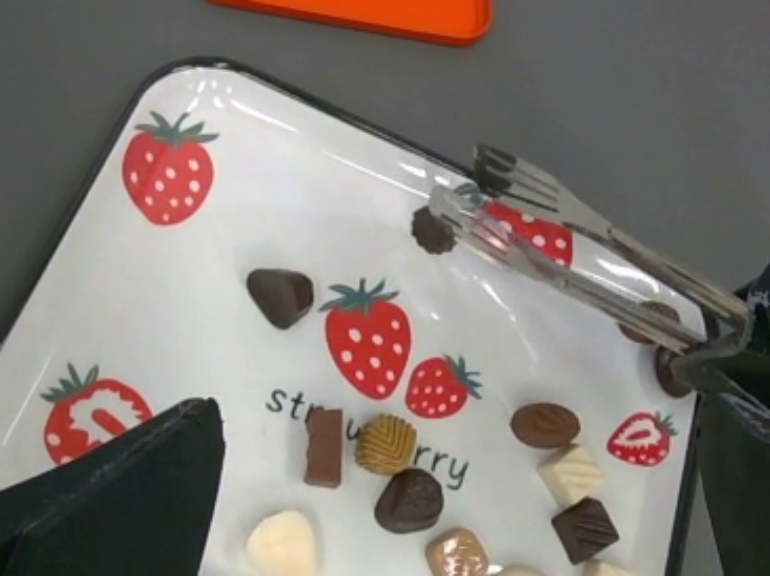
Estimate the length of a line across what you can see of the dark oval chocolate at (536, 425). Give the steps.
Real span ≈ 3.7 cm
Opposite edges: (512, 425), (579, 425)
Span in pixels = 579 − 512 = 67 px
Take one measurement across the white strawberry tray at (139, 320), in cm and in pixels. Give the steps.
Real span ≈ 35.0 cm
Opposite edges: (52, 259), (680, 554)
Span in pixels = √((680 − 52)² + (554 − 259)²) = 694 px
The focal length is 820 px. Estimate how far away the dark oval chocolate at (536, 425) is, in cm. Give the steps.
Depth = focal length × real span ÷ span in pixels = 820 × 3.7 ÷ 67 = 45.3 cm
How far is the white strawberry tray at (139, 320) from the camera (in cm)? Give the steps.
Depth = focal length × real span ÷ span in pixels = 820 × 35.0 ÷ 694 = 41.4 cm
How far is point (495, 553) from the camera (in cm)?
41.5
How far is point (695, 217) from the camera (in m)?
0.529
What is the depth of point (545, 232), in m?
0.480
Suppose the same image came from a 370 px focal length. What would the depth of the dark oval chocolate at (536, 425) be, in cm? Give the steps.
Depth = focal length × real span ÷ span in pixels = 370 × 3.7 ÷ 67 = 20.4 cm
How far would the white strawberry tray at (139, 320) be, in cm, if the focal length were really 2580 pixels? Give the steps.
Depth = focal length × real span ÷ span in pixels = 2580 × 35.0 ÷ 694 = 130.1 cm
